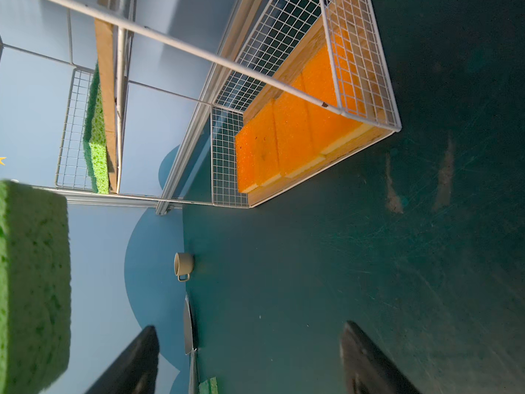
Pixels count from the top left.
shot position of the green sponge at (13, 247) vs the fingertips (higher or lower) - Higher.
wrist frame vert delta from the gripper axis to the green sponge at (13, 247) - Up 0.008 m.
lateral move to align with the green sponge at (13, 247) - Left 0.122 m.
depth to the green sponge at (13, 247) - 0.131 m.
